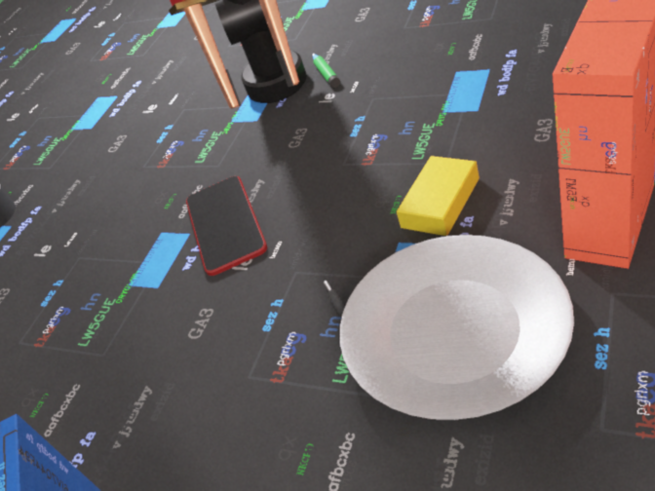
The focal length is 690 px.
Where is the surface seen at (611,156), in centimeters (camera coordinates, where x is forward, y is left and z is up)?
(54.1, -21.8, 6.8)

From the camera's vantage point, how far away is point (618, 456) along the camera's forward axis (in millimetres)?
510

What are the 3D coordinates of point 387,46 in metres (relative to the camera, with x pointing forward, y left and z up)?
(1.003, -0.086, 0.288)

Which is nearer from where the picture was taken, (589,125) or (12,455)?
(12,455)

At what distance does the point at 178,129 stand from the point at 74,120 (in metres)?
0.234

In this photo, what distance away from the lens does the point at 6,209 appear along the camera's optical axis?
961mm

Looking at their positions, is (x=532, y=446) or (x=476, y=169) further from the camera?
(x=476, y=169)

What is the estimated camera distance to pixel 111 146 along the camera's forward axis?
1.029 meters

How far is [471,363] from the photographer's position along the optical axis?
59.2 cm

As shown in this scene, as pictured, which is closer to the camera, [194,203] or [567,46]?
[567,46]

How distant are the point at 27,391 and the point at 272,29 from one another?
0.453 meters

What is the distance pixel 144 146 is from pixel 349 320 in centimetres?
50.8

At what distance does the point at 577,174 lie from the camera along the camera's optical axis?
56.9 centimetres

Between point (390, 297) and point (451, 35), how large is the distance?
1.569ft

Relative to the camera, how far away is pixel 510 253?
64.6cm

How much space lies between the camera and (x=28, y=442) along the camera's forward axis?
0.323 meters

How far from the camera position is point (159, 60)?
1.189 meters
